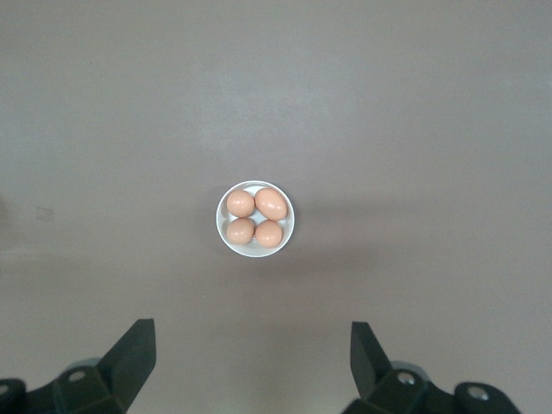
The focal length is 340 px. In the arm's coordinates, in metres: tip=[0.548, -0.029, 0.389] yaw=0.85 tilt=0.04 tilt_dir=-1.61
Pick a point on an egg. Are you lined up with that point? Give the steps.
Egg: pixel (271, 203)
Going straight down, the gripper lands at: (275, 215)
Error right in the picture ≈ -0.007 m
Error up in the picture ≈ 0.020 m
Picture right, in the arm's axes = (cos(yaw), sin(yaw)) = (cos(0.85), sin(0.85)) = (0.660, 0.751)
Picture up, in the arm's axes = (-sin(yaw), cos(yaw)) = (-0.751, 0.660)
Move = error right × picture right + error up × picture up = -0.007 × (0.660, 0.751) + 0.020 × (-0.751, 0.660) = (-0.020, 0.008) m
Goal = tip + move = (0.548, -0.029) + (-0.020, 0.008) = (0.528, -0.021) m
Distance to move = √((-0.020)² + 0.008²) = 0.022 m
Lined up (within 0.02 m)? 0.022 ≥ 0.02, so no
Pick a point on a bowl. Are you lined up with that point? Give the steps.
Bowl: pixel (252, 249)
Going straight down, the gripper lands at: (275, 215)
Error right in the picture ≈ -0.038 m
Error up in the picture ≈ -0.054 m
Picture right, in the arm's axes = (cos(yaw), sin(yaw)) = (cos(0.85), sin(0.85)) = (0.660, 0.751)
Picture up, in the arm's axes = (-sin(yaw), cos(yaw)) = (-0.751, 0.660)
Move = error right × picture right + error up × picture up = -0.038 × (0.660, 0.751) + (-0.054) × (-0.751, 0.660) = (0.015, -0.064) m
Goal = tip + move = (0.548, -0.029) + (0.015, -0.064) = (0.563, -0.093) m
Distance to move = √(0.015² + (-0.064)²) = 0.066 m
Lined up (within 0.02 m)? 0.066 ≥ 0.02, so no
